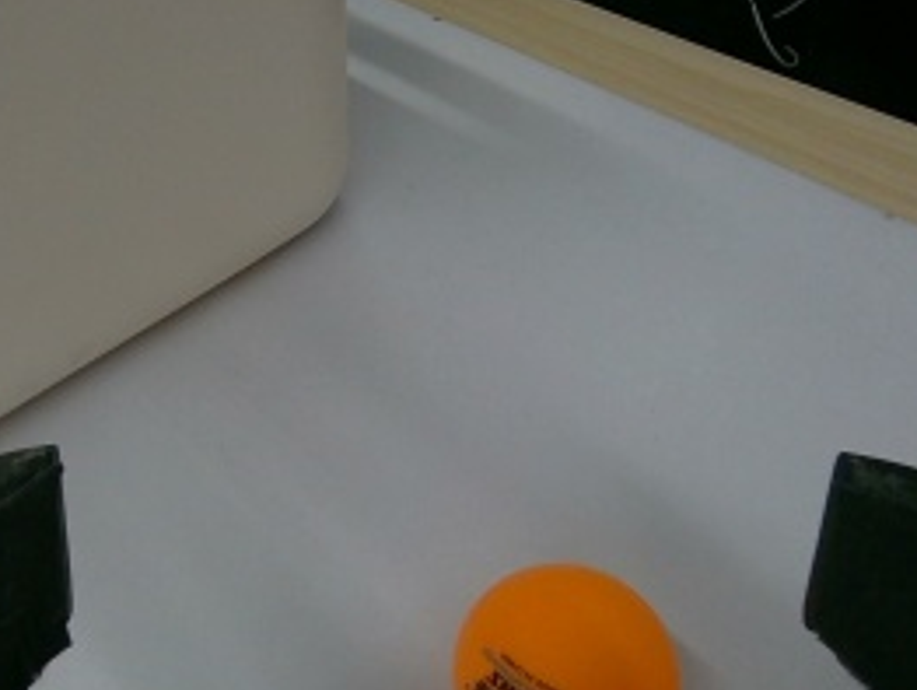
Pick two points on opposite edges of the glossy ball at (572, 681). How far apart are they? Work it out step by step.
Physical span: about 3.7 cm
Endpoints: (456, 681), (677, 681)
Apparent span = 677 - 456 = 221 px
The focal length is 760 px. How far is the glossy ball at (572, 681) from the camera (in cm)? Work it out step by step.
Distance = focal length * physical span / apparent span = 760 * 3.7 / 221 = 12.7 cm
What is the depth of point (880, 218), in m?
0.24
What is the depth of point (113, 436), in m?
0.20
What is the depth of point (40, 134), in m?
0.15
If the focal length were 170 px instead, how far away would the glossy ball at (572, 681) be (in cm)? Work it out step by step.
Distance = focal length * physical span / apparent span = 170 * 3.7 / 221 = 2.8 cm
